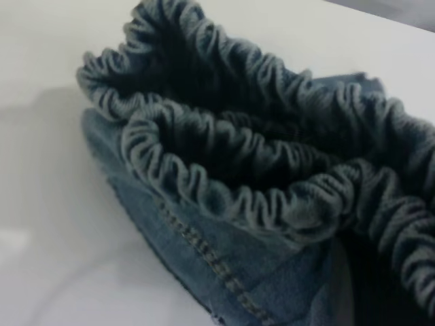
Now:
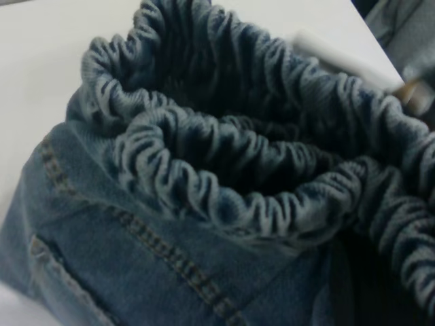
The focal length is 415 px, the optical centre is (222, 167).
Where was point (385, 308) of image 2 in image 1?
on the gripper
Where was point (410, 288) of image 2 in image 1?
on the gripper
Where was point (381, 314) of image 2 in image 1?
on the gripper
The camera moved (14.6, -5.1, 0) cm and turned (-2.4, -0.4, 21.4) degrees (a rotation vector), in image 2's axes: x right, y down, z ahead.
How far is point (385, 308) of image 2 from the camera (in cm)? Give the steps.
Match in image 1: it moves with the camera, so can't triangulate
Depth by eye ≈ 8.7 cm
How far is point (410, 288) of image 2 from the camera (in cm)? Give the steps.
Match in image 1: it moves with the camera, so can't triangulate
Depth by eye ≈ 10.4 cm
